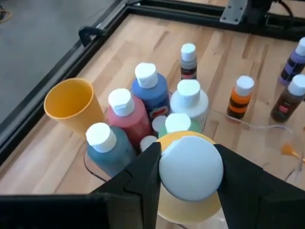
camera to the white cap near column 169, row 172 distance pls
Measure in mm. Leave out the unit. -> 83
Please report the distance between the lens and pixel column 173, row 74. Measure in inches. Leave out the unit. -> 18.9
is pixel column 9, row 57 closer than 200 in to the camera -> Yes.
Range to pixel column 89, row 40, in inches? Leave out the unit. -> 23.0
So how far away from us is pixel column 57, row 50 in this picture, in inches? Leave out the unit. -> 81.3
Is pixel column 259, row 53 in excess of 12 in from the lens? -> Yes.
